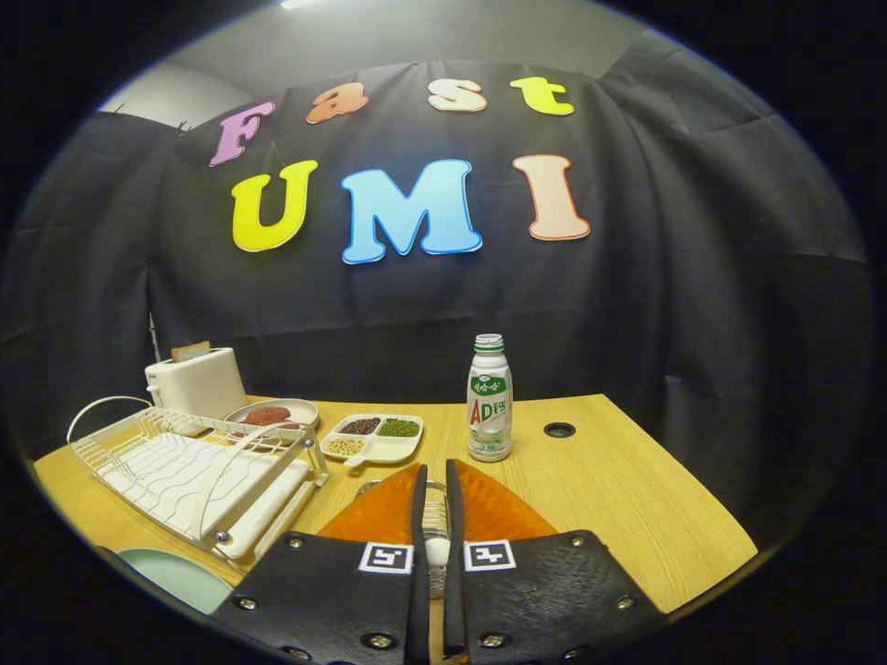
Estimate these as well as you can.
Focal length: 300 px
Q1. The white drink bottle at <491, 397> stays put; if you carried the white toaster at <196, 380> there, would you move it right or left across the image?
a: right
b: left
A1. a

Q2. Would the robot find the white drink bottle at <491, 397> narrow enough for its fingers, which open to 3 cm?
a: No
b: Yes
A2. a

